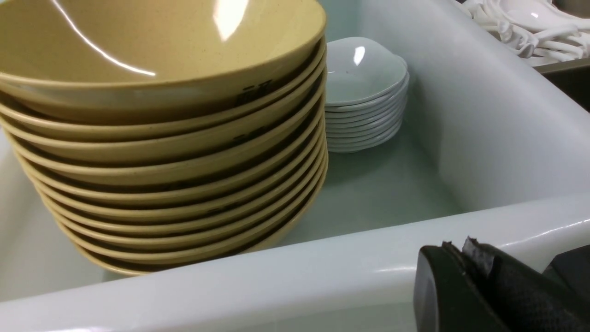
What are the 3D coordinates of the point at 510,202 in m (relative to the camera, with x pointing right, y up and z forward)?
(0.157, -0.023, 0.308)

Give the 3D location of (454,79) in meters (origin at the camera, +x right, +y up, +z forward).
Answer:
(0.139, 0.081, 0.367)

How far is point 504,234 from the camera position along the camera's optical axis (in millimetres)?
187

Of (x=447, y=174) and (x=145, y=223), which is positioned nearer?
(x=145, y=223)

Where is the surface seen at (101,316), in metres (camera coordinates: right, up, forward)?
(-0.091, -0.067, 0.194)

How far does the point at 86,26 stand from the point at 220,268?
227mm

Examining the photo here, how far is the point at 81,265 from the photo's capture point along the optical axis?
35.7 centimetres

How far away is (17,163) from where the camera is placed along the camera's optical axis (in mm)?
312

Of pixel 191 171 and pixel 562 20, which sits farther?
pixel 562 20

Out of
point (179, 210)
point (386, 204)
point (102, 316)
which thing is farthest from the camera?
point (386, 204)

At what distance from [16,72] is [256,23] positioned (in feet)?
0.546

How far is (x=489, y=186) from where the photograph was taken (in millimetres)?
334

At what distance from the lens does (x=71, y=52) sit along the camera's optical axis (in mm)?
298

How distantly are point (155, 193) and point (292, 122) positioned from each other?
0.290 feet

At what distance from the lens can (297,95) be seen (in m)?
0.241

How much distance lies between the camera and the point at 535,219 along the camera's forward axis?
19.2 centimetres

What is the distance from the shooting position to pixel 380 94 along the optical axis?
0.402 meters

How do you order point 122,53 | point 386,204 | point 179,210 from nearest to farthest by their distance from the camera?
point 179,210
point 122,53
point 386,204

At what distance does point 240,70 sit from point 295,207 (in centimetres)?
12.7

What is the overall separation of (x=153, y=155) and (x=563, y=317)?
18.8 cm

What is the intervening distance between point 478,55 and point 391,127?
0.124m

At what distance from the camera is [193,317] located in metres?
0.188
